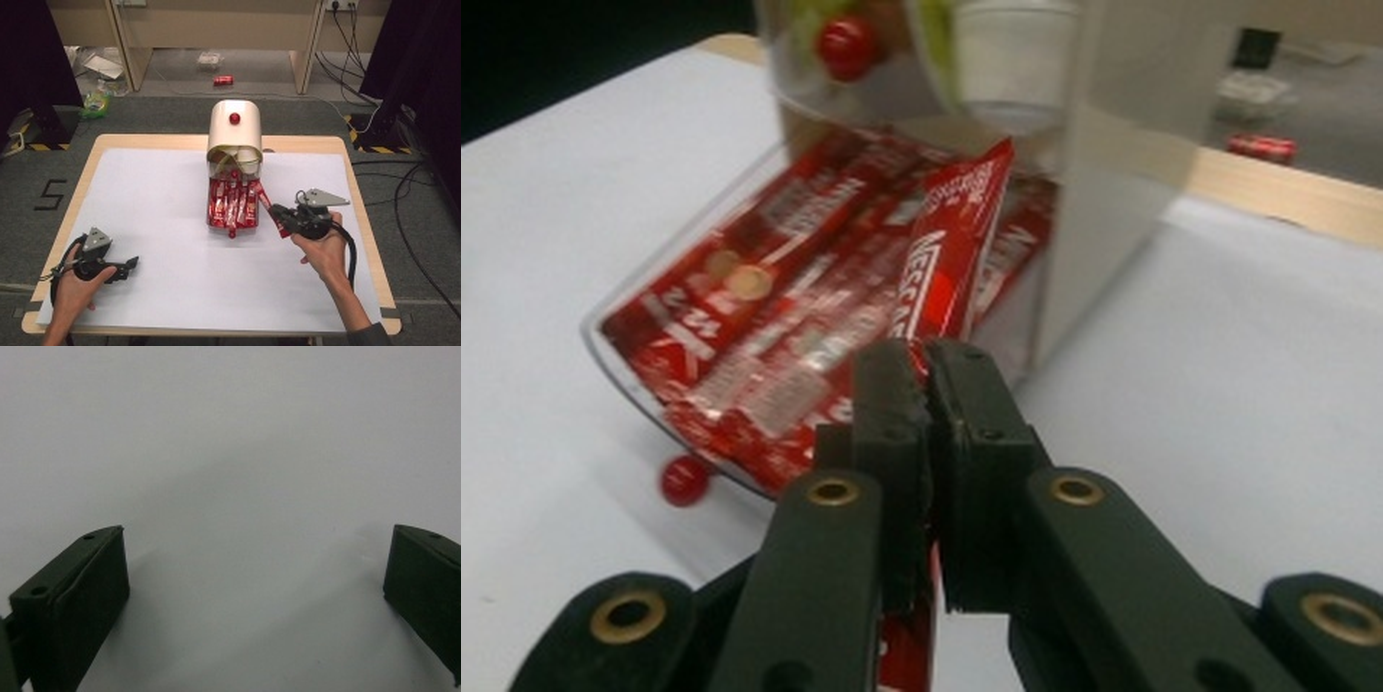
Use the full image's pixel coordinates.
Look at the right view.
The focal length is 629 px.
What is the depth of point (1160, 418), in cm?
24.7
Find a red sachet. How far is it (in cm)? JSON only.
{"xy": [964, 228], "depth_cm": 14.1}
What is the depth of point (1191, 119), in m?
0.267
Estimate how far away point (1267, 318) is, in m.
0.279
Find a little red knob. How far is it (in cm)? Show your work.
Pixel: (683, 480)
Edge pixels: (668, 463), (701, 496)
Size in pixels = √((701 - 668)² + (496 - 463)²) = 47 px
Real size ≈ 1.5 cm
Distance = focal length · real size / size in pixels = 629 · 1.5 / 47 = 20.1 cm
